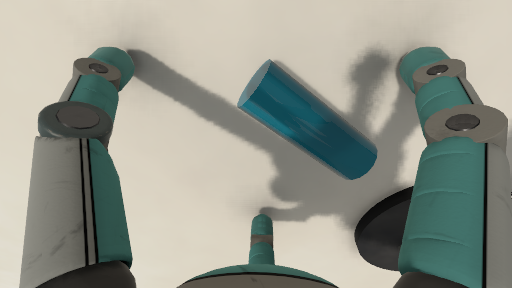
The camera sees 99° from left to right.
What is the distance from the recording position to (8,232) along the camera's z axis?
286mm

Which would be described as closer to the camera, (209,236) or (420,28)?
(420,28)

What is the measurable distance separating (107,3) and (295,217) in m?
0.24

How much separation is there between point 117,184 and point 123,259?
26mm

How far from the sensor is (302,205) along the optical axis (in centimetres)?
23.4

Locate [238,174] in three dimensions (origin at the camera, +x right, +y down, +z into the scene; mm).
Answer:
(-17, 29, 210)

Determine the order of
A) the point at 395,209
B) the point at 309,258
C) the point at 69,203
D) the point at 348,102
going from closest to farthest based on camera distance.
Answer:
the point at 69,203
the point at 348,102
the point at 395,209
the point at 309,258

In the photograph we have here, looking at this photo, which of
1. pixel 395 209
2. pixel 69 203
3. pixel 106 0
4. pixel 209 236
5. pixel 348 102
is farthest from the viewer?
pixel 209 236

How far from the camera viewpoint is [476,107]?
0.08m

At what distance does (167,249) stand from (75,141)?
0.895 ft

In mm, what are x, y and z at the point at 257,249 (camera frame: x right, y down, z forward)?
(1, 88, 182)

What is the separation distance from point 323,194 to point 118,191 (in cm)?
19.1

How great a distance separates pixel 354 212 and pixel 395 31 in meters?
0.18

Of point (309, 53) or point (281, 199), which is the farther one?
point (281, 199)

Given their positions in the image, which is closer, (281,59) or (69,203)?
(69,203)

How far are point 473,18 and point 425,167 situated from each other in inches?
4.80

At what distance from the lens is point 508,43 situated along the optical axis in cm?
13.6

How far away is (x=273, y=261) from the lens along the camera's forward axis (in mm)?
177

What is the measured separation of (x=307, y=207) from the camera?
23.5 cm

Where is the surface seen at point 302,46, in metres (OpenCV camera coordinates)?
(0.030, -0.063, 0.142)

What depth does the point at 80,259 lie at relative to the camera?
5.3cm

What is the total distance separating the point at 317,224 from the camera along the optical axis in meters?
0.25

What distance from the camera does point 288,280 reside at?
0.101 feet
